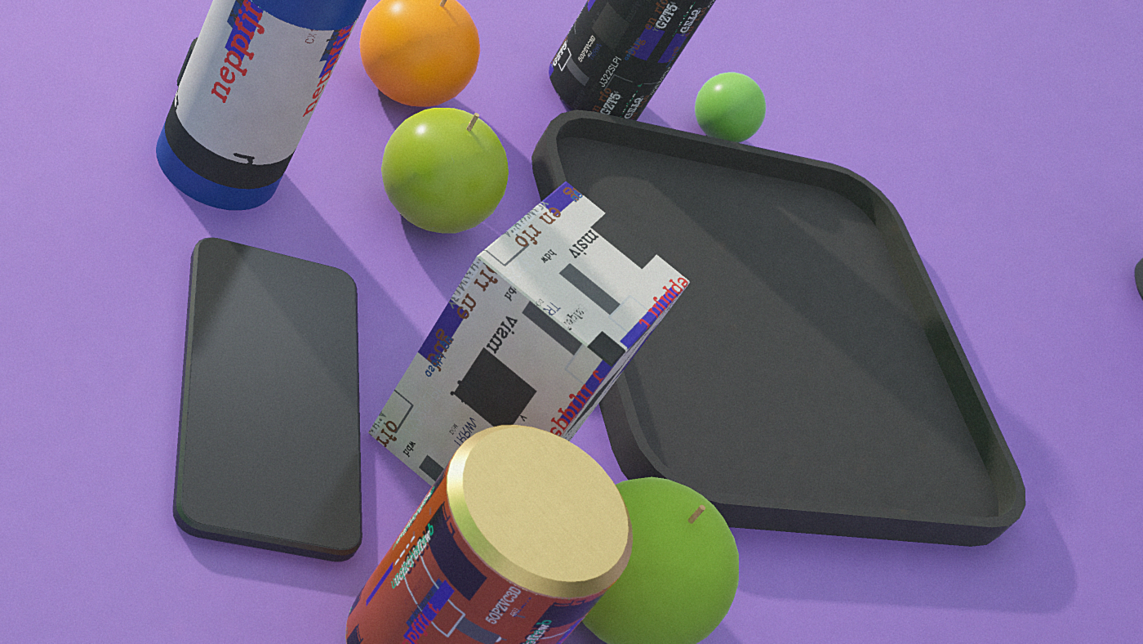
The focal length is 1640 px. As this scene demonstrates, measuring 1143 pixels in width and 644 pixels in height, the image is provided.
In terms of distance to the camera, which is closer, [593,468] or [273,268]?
[593,468]

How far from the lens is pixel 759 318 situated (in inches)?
35.26

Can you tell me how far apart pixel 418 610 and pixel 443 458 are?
4.69 inches

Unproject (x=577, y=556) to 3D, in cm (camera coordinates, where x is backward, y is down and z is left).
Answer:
(-57.7, 8.3, -0.2)

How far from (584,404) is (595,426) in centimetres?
13.3

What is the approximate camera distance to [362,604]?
0.631 meters

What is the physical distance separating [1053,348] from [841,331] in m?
0.176

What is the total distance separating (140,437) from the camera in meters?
0.662

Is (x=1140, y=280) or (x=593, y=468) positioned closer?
(x=593, y=468)

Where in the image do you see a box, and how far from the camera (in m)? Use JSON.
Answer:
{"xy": [530, 333], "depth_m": 0.647}

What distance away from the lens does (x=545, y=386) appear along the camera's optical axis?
0.656 metres

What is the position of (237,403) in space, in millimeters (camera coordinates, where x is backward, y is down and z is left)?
(-685, 34, 140)

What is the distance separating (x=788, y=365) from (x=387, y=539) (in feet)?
0.928

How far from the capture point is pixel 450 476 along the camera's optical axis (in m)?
0.578

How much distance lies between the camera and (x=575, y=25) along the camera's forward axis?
928mm

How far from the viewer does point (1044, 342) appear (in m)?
1.018

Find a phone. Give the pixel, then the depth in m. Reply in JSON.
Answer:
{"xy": [269, 404], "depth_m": 0.693}

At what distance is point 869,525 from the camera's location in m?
0.813

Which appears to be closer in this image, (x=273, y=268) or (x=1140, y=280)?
(x=273, y=268)
